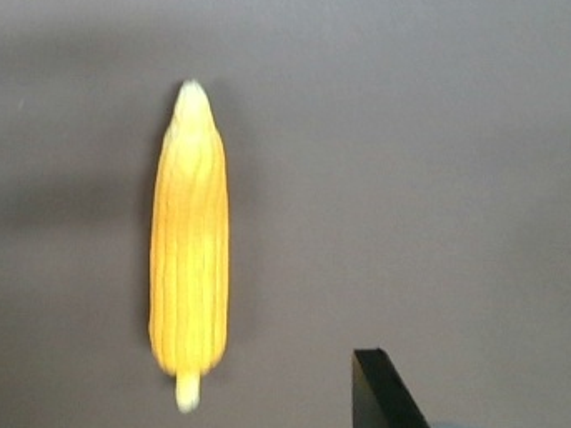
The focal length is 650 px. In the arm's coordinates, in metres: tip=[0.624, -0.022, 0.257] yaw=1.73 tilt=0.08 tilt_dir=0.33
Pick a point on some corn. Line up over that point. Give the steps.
Corn: at (190, 220)
Where the gripper would land: (179, 159)
Error right in the image ≈ 0.005 m
Error up in the image ≈ -0.036 m
Image right, in the arm's axes = (cos(yaw), sin(yaw)) = (cos(1.73), sin(1.73)) = (-0.159, 0.987)
Image up, in the arm's axes = (-sin(yaw), cos(yaw)) = (-0.987, -0.159)
Move = error right × image right + error up × image up = 0.005 × (-0.159, 0.987) + (-0.036) × (-0.987, -0.159) = (0.035, 0.011) m
Target = tip + move = (0.624, -0.022) + (0.035, 0.011) = (0.659, -0.011) m
Distance to move = √(0.035² + 0.011²) = 0.037 m
Already lined up (within 0.02 m)? 0.037 ≥ 0.02, so no
